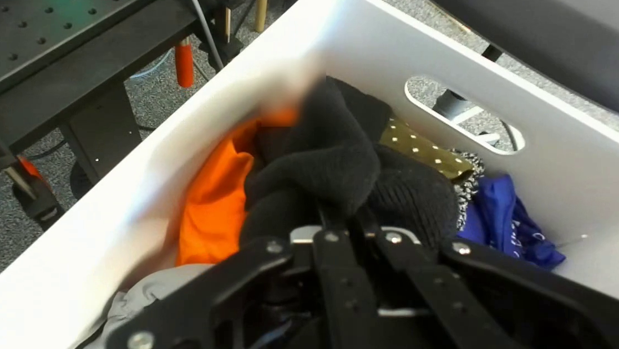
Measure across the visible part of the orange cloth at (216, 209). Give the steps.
Physical size ≈ 12.6 cm
Edges: (193, 263), (256, 120)
Apparent size = √((256 - 193)² + (263 - 120)²) = 156 px
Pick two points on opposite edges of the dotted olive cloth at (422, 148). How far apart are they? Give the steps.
Physical size ≈ 7.0 cm
Edges: (385, 128), (468, 173)
Apparent size = √((468 - 385)² + (173 - 128)²) = 94 px
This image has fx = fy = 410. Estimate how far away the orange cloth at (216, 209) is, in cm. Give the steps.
Distance = focal length × physical size / apparent size = 410 × 12.6 / 156 = 33.1 cm
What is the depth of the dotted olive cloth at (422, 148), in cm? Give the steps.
Distance = focal length × physical size / apparent size = 410 × 7.0 / 94 = 30.5 cm
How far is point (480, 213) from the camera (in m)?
0.335
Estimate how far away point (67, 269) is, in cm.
22.9
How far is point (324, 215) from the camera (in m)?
0.147
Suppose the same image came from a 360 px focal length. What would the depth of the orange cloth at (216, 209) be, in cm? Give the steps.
Distance = focal length × physical size / apparent size = 360 × 12.6 / 156 = 29.1 cm
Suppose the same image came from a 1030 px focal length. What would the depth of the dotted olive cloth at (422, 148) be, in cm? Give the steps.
Distance = focal length × physical size / apparent size = 1030 × 7.0 / 94 = 76.7 cm
